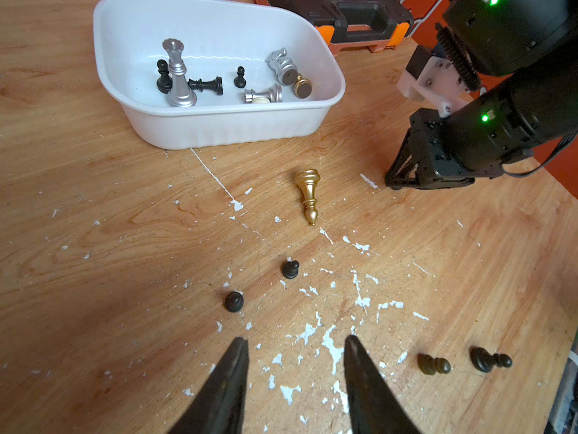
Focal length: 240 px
[request] Estimate the camera's range to the spot at pixel (516, 136).
[reply] I'd estimate 18.8 centimetres.
[request] Which is farther away in this picture, the spot at pixel (77, 178) or the spot at pixel (261, 74)?
[reply] Probably the spot at pixel (261, 74).
[request] Find the distance between the spot at pixel (10, 376) and the camera.
[reply] The depth is 16.5 centimetres.
[request] From where this photo was taken, how far away is the spot at pixel (79, 77)?
[reply] It's roughly 26.9 centimetres from the lens.
[request] I want to know how far the spot at pixel (342, 15) is from the camera.
[reply] About 36.6 centimetres from the camera.
[request] Quick one: depth of the spot at pixel (428, 325)?
[reply] Looks like 25.5 centimetres.
[request] Estimate the real-world distance between the spot at pixel (516, 136) and the spot at pixel (261, 74).
[reply] About 29.9 centimetres, straight-line.
[request] Roughly how far is the spot at pixel (428, 325) from the spot at pixel (77, 178) in the actual scene?
[reply] ~36.8 centimetres
